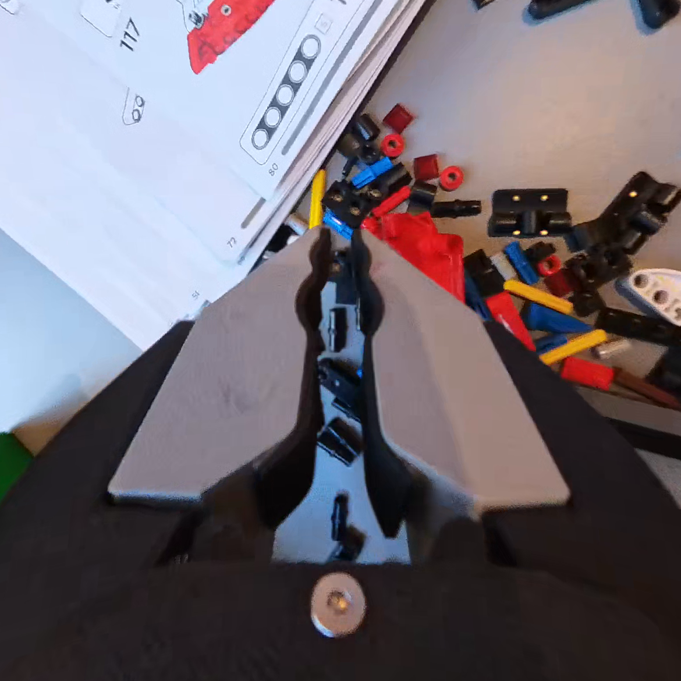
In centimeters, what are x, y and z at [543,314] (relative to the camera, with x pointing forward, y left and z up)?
(15.9, -6.9, 1.1)

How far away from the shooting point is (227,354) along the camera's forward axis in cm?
8.8

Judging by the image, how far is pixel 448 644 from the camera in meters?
0.052

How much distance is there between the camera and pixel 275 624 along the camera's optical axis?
0.053 m

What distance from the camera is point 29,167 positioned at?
18.0 cm

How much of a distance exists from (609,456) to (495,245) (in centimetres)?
10.4

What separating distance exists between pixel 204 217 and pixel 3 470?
0.443ft

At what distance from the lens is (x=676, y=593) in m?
0.059

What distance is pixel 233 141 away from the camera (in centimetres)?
15.2

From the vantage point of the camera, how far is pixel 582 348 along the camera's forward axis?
0.527 ft

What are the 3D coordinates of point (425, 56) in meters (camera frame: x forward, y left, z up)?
(0.150, -0.030, 0.100)

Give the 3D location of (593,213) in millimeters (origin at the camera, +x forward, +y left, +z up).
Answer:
(154, -86, 45)

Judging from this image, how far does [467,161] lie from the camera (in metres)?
0.156

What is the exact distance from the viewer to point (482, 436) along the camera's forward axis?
75 mm
